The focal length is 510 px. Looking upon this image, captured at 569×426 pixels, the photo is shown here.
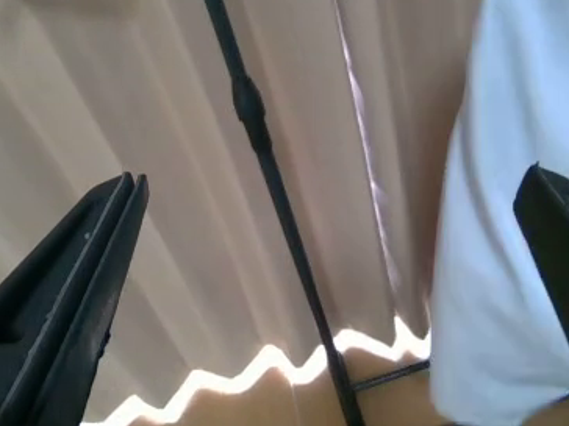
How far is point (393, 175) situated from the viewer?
0.916 meters

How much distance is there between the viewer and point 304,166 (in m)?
0.933

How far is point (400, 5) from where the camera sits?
2.476ft

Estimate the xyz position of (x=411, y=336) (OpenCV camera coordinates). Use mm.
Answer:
(312, 301, 1248)

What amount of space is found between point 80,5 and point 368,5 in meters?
0.390

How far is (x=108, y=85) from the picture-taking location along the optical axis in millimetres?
752

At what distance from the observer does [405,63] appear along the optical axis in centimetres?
80.5

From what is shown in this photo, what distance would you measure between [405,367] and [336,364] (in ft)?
1.007

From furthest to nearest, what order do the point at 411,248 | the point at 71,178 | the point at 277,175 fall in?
the point at 411,248 → the point at 71,178 → the point at 277,175

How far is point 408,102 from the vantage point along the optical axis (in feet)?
2.783

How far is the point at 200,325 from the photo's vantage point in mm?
1124

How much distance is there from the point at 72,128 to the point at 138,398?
780 millimetres

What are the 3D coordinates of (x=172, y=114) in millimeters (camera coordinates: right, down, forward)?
(-179, -159, 822)

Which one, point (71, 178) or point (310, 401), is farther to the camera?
point (310, 401)

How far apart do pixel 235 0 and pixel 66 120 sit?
309 mm

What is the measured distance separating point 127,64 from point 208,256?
41.2 cm

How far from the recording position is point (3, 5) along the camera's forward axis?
651mm

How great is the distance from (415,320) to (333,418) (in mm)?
296

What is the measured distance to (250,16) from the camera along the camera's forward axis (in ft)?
2.467

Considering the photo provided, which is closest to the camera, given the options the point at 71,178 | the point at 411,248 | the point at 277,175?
the point at 277,175

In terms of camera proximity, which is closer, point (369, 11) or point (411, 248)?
point (369, 11)

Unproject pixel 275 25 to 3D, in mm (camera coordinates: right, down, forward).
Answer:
(-12, -278, 754)

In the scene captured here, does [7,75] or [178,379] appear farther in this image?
[178,379]
